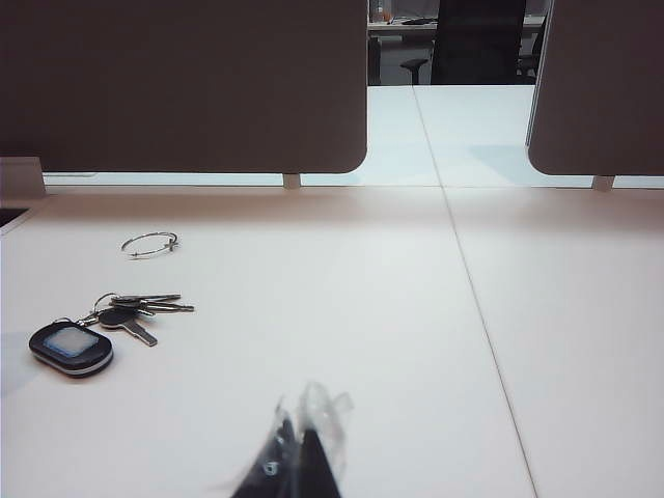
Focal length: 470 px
Which is closer: the surface at <481, 74>, the surface at <533, 181>?
surface at <533, 181>
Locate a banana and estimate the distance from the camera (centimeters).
Not in frame
Give the depth of the surface at <137, 93> relative to the camera. Report lengths in centimeters. Number only.
56.1
is the dark key fob behind the surface at <520, 194> depth-wise
No
